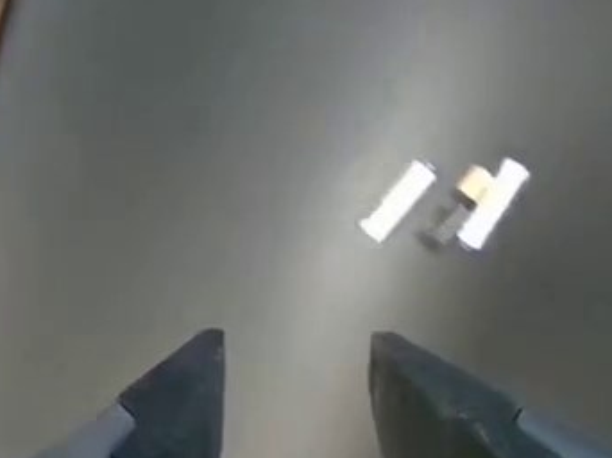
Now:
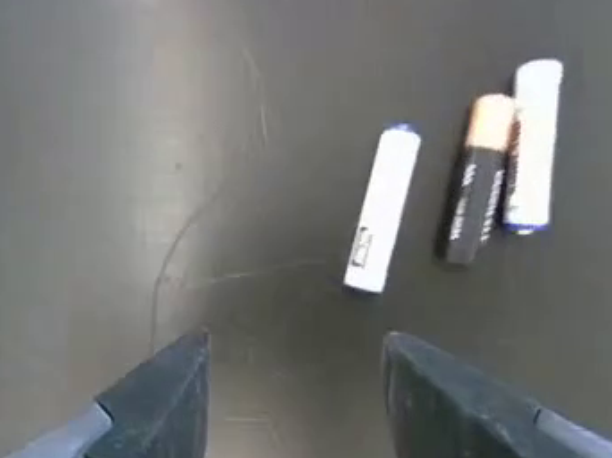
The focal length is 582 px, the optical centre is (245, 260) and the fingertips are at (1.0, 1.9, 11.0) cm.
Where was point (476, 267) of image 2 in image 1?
[444, 251]
